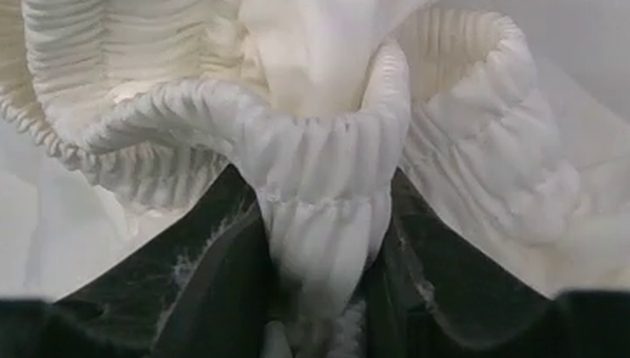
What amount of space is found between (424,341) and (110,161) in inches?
3.31

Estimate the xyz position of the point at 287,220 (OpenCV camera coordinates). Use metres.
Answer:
(-0.004, 0.005, 0.104)

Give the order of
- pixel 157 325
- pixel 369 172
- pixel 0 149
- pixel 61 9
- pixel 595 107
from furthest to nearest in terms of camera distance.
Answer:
1. pixel 0 149
2. pixel 595 107
3. pixel 61 9
4. pixel 369 172
5. pixel 157 325

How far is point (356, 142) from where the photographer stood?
103mm

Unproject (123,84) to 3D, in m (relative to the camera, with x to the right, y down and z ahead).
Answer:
(-0.036, -0.018, 0.139)

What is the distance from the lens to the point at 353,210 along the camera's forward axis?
10.4cm

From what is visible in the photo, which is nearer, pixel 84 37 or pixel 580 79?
pixel 84 37

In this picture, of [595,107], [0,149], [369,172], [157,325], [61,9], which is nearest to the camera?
[157,325]

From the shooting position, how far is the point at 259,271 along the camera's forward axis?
10.5cm

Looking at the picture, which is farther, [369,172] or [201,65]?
[201,65]

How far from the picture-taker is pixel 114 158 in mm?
140

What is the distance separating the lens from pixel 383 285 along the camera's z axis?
0.10 meters

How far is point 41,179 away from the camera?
31.7cm

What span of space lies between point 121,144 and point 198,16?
2.6 centimetres

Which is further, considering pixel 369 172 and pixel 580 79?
pixel 580 79

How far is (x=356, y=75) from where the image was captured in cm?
12.2

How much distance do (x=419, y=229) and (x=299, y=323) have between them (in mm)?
21

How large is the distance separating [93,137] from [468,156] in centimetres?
8.1

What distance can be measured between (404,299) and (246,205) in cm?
3.5

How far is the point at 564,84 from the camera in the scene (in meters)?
0.28

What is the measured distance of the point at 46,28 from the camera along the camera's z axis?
0.419 feet

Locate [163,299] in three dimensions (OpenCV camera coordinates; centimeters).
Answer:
(-1.6, 1.3, 8.3)

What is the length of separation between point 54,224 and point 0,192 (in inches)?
1.17
